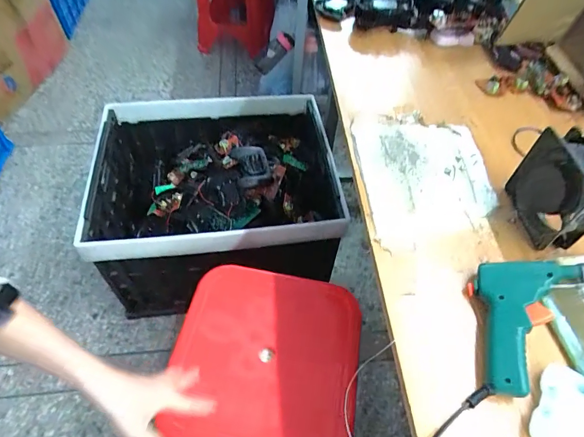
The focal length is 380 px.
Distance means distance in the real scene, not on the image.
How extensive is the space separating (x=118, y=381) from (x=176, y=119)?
925 mm

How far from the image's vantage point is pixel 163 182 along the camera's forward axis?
1155 mm

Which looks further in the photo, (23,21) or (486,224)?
(23,21)

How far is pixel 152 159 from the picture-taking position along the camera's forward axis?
1185 mm

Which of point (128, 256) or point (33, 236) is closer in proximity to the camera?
point (128, 256)

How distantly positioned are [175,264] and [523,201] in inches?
30.54

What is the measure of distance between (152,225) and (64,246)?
1.557 ft

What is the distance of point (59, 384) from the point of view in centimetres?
105.5

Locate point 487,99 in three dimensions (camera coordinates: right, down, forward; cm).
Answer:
(40.7, -24.8, 79.7)

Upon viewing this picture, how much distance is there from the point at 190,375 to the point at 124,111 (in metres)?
0.904

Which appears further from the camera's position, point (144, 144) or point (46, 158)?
point (46, 158)

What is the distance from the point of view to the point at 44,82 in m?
1.731

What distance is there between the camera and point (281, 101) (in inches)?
47.89

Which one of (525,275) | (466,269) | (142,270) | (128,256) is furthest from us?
(142,270)

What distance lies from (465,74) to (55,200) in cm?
141.2

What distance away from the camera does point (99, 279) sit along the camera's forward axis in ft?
3.971

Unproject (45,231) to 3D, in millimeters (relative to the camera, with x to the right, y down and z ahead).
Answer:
(-863, 46, 1340)

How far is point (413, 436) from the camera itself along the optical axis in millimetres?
369

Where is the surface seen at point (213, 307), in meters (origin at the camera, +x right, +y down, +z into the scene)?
(-0.142, 0.162, 0.696)

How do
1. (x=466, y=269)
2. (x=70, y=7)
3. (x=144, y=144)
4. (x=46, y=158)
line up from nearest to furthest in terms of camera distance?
(x=466, y=269), (x=144, y=144), (x=46, y=158), (x=70, y=7)

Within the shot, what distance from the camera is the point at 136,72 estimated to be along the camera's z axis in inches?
72.99

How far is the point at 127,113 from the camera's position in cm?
116.0

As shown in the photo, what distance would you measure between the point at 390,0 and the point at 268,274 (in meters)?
0.704
